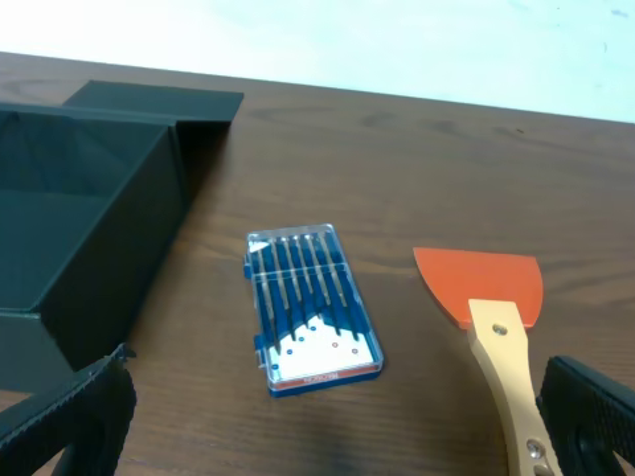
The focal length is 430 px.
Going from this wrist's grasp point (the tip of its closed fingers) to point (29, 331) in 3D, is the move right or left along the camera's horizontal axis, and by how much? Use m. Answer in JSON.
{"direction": "left", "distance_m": 0.132}

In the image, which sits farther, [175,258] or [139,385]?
[175,258]

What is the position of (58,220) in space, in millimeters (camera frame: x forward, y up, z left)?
(350, 14, 207)

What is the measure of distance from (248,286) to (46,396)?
0.775ft

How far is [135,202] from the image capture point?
0.262m

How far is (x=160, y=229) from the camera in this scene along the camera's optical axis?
1.020 ft

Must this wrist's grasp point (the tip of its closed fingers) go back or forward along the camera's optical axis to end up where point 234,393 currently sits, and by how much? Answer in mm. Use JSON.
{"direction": "forward", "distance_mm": 154}

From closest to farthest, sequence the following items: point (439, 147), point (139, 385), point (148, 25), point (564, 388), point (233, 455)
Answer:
point (564, 388), point (233, 455), point (139, 385), point (439, 147), point (148, 25)

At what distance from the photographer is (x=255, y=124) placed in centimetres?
49.2

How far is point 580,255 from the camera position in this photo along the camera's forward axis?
35.0 centimetres

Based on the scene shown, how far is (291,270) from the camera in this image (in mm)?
313

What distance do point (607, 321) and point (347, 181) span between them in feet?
0.797

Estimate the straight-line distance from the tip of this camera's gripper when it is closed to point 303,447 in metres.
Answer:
0.152

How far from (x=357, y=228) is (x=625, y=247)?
9.18 inches

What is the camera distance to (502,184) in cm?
42.4

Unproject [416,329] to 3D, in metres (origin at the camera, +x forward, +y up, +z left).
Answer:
(0.287, -0.062, -0.066)

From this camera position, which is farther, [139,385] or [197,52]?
[197,52]

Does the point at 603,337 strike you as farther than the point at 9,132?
No

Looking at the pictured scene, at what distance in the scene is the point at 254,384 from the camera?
253 millimetres

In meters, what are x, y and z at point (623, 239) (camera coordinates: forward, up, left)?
(0.368, -0.002, -0.272)

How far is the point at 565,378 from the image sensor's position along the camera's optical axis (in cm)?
8.4

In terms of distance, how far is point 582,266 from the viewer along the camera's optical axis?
34.0 centimetres

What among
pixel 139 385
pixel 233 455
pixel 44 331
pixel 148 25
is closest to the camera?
pixel 44 331

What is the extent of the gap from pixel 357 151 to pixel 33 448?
1.382 ft

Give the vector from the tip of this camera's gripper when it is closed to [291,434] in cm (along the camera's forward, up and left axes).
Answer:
(13.7, -7.1, 1.7)

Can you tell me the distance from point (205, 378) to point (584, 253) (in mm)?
314

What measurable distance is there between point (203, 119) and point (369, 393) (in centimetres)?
36.5
